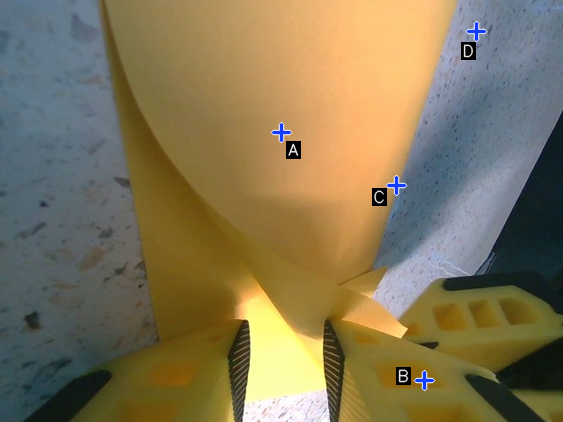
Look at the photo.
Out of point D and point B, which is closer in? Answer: point B
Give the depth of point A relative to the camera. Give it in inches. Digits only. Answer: 3
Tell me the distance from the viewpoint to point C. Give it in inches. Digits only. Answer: 5
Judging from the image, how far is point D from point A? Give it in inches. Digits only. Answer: 4
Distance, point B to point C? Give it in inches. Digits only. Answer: 3
